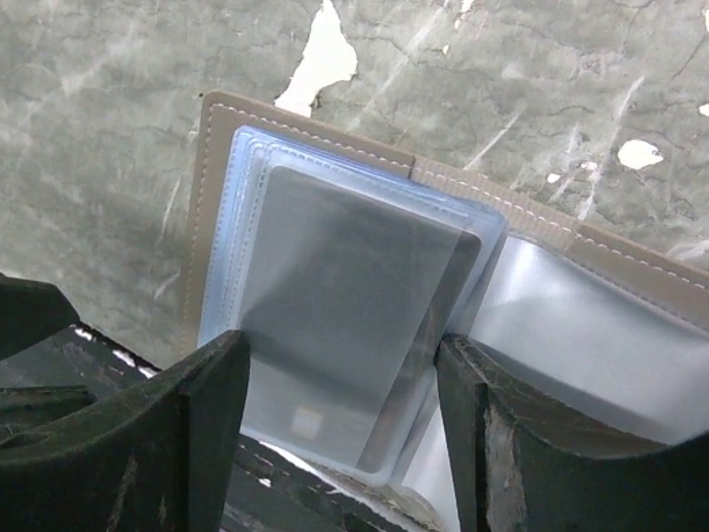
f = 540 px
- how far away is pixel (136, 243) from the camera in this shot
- It's about 19.1 centimeters away.
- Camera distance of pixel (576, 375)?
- The camera is 13.1 centimeters from pixel (576, 375).
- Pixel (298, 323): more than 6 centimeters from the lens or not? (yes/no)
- yes
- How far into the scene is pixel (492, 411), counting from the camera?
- 8.7 centimeters, roughly.
